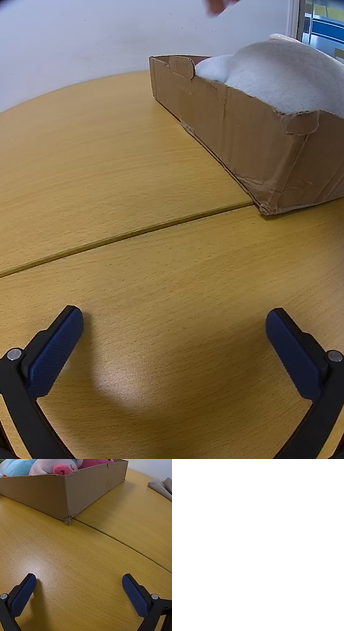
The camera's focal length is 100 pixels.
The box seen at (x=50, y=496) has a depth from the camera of 13.8 cm.
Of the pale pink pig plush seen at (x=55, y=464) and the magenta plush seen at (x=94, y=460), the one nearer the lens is the pale pink pig plush.
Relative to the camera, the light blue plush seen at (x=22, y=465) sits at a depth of 20.8 cm.
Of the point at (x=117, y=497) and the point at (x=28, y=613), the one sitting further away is the point at (x=117, y=497).
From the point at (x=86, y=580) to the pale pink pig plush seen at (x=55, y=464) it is 21.7 cm.
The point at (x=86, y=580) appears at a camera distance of 11.7 cm.
